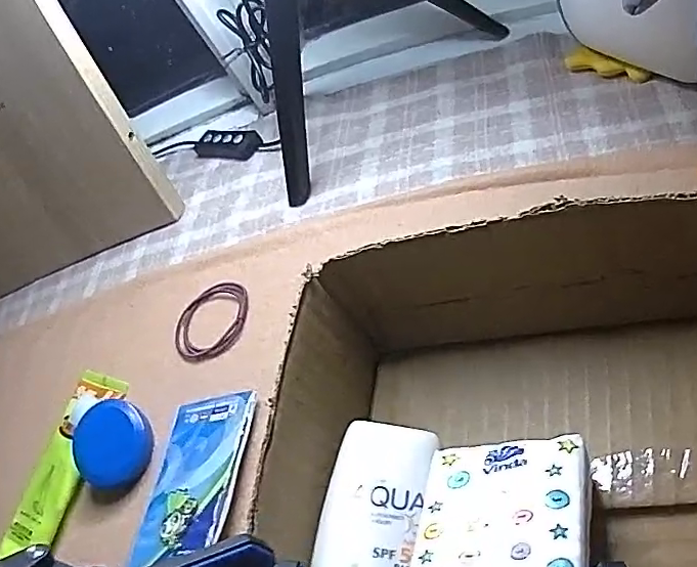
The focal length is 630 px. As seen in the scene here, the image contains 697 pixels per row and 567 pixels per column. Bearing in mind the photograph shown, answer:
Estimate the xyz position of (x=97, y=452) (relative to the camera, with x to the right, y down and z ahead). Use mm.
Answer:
(-141, 86, 321)

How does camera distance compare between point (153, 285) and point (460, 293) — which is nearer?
point (460, 293)

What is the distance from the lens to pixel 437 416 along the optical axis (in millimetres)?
251

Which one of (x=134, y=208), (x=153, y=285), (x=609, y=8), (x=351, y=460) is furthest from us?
(x=134, y=208)

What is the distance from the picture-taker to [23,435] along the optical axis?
1.327ft

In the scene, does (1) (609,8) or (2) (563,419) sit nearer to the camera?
(2) (563,419)

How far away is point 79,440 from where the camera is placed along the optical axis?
1.073 ft

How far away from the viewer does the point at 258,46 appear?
431mm

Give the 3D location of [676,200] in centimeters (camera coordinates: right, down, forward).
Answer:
(10.7, -3.2, 19.0)

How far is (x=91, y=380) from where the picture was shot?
384 mm

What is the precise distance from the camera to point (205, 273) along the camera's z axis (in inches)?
15.66

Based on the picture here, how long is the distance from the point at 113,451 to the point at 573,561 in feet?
0.83

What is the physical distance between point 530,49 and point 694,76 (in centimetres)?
12.4

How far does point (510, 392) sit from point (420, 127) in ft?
0.69

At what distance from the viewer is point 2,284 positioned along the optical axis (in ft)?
1.80

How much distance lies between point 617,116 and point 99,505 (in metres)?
0.36

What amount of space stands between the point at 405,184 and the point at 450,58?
0.13 m

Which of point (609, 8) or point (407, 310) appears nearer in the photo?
point (407, 310)

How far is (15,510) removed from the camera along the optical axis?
363 mm

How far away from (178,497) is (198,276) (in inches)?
6.26

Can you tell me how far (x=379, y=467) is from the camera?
218mm

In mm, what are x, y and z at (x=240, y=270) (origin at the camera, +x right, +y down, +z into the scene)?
(-66, -9, 381)

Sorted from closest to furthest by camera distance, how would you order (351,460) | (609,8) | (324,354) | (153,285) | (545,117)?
(351,460), (324,354), (609,8), (545,117), (153,285)
